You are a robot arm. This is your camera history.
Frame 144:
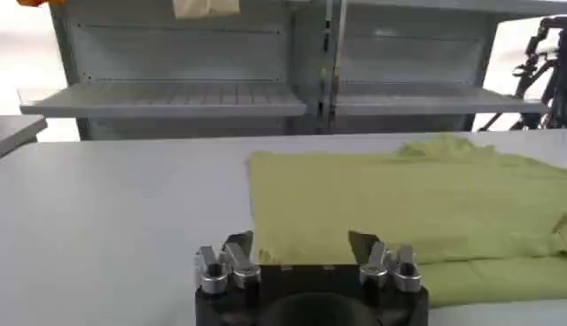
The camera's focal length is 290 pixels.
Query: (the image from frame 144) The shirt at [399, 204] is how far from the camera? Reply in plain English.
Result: Roughly 37.2 cm from the viewpoint.
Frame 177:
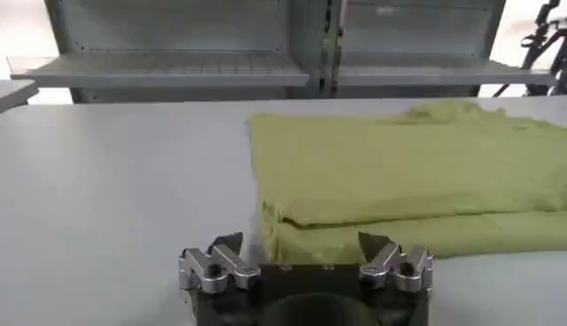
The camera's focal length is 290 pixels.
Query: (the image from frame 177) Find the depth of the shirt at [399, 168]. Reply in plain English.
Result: It's roughly 34.4 cm from the lens.
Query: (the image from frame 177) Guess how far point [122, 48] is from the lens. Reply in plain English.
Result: Around 118.2 cm.
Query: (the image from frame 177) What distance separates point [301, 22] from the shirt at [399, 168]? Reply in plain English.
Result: It's about 90.0 cm.
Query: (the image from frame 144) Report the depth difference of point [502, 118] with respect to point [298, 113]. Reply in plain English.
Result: Approximately 60.2 cm.
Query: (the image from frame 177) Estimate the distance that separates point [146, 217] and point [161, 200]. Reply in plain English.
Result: Estimated: 2.7 cm.
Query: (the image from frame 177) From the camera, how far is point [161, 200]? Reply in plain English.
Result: Maybe 28.1 cm.
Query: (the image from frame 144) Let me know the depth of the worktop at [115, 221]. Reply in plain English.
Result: Maybe 32.2 cm.
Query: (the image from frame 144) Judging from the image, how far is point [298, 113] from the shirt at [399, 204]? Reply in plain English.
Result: ~69.9 cm
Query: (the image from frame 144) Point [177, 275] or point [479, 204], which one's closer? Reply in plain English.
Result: Point [177, 275] is closer to the camera.
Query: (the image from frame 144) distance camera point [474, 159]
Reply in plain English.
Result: Around 51.2 cm.
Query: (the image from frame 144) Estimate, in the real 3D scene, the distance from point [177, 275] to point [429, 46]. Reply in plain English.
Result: It's about 152.5 cm.
